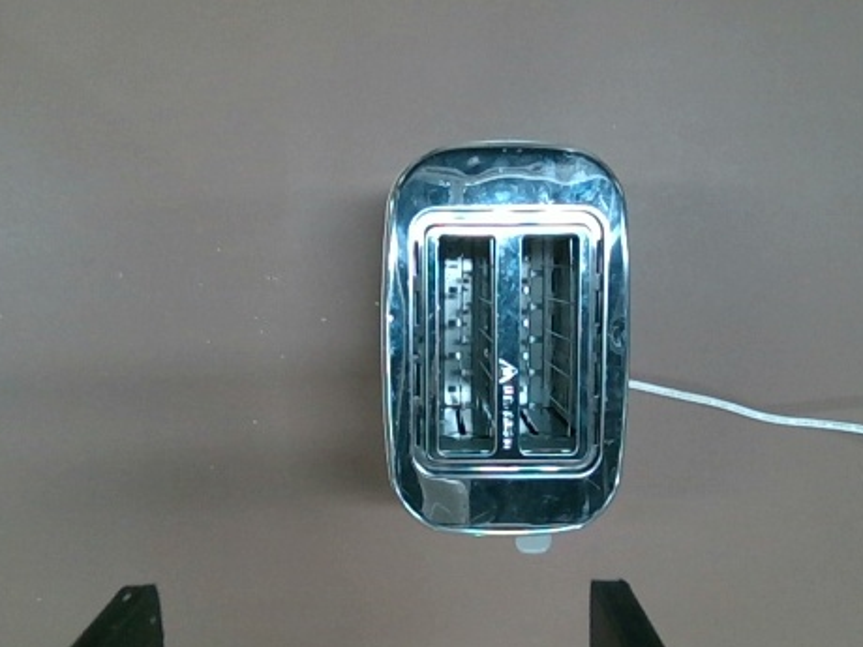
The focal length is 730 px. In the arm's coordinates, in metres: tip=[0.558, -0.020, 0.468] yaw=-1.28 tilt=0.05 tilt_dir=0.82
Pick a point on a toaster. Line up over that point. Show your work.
Toaster: at (507, 338)
Spot straight below the gripper: (416, 393)
Error right in the image ≈ 0.058 m
Error up in the image ≈ 0.034 m
Image right, in the arm's axes = (cos(yaw), sin(yaw)) = (cos(-1.28), sin(-1.28)) = (0.287, -0.958)
Image up, in the arm's axes = (-sin(yaw), cos(yaw)) = (0.958, 0.287)
Move = error right × image right + error up × image up = 0.058 × (0.287, -0.958) + 0.034 × (0.958, 0.287) = (0.049, -0.046) m
New position = tip + move = (0.558, -0.020) + (0.049, -0.046) = (0.607, -0.066) m
Distance to move = √(0.049² + (-0.046)²) = 0.067 m
Lined up to begin with (within 0.02 m)? 0.067 ≥ 0.02, so no
